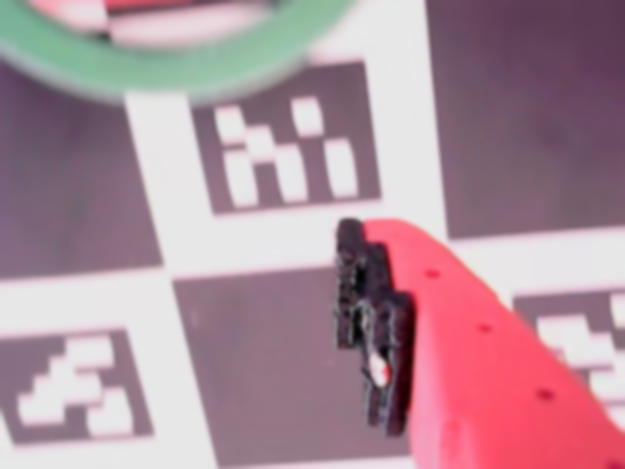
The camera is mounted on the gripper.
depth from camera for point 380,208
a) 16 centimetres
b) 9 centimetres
a)
